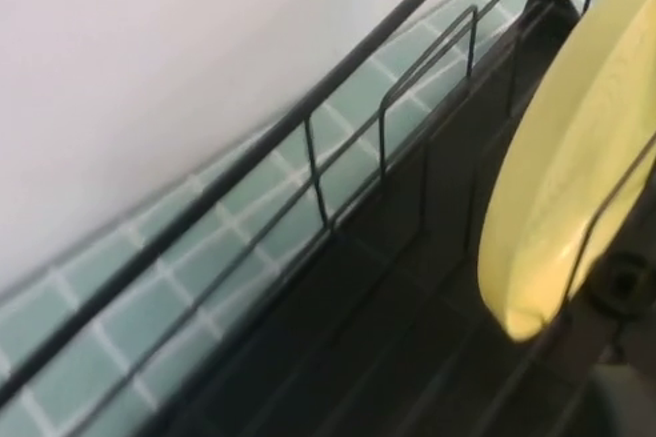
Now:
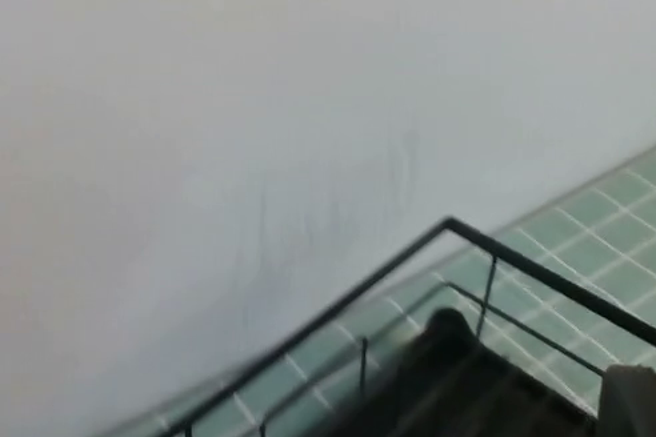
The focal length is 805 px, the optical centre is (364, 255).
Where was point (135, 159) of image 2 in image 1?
out of view
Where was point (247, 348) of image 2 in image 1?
[331, 58]
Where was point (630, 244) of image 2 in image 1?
out of view
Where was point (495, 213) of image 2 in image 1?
out of view
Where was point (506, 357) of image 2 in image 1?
hidden
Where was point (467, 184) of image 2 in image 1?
out of view
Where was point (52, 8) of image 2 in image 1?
out of view
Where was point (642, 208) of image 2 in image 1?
out of view
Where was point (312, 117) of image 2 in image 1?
out of view
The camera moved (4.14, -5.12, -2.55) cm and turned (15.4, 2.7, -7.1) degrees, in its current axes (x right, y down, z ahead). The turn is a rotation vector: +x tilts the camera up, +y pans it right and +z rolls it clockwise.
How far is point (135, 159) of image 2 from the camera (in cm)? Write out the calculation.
Same point in image 1: out of view, so can't triangulate
Depth by eye ≈ 39.6 cm
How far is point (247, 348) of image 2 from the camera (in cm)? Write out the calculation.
Same point in image 1: (331, 58)
Lens distortion: small
Without the rotation = (331, 58) rotated by (-15.4, -2.7, 7.1) degrees = (305, 273)
Disparity in y = 273 - 348 = -75 px
Pixels from centre = 273 - 255 = 18 px
Depth = (focal length × move down - pixels from centre × move ahead) / disparity = (805 × (-5.12) - 18 × (-2.55)) / (-75) = (-4121.6 - (-45.9)) / (-75) = -4075.7 / (-75) = 54.3 cm
